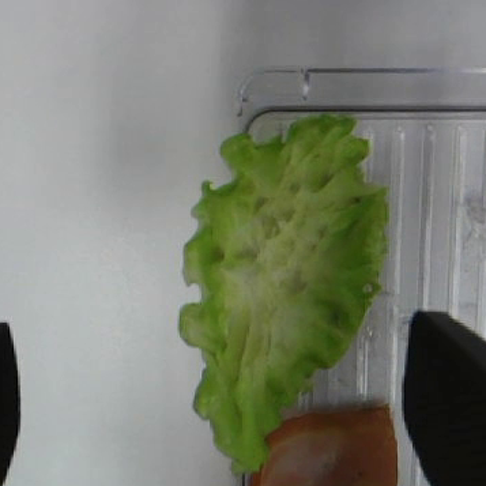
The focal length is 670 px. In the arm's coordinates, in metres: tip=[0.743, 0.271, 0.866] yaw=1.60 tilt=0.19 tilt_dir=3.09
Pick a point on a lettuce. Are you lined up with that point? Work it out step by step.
Lettuce: at (283, 255)
Spot straight below the gripper: (199, 276)
Gap right in the image ≈ 0.029 m
Gap up in the image ≈ -0.008 m (measured parallel to the ground, though from here the point appears above the landing spot)
Image right, in the arm's axes = (cos(yaw), sin(yaw)) = (cos(1.60), sin(1.60)) = (-0.029, 1.000)
Image up, in the arm's axes = (-sin(yaw), cos(yaw)) = (-1.000, -0.029)
Move = gap right × image right + gap up × image up = 0.029 × (-0.029, 1.000) + (-0.008) × (-1.000, -0.029) = (0.007, 0.029) m
Target = tip + move = (0.743, 0.271) + (0.007, 0.029) = (0.750, 0.300) m
Distance to move = √(0.007² + 0.029²) = 0.030 m
Lined up (within 0.02 m)? 0.030 ≥ 0.02, so no
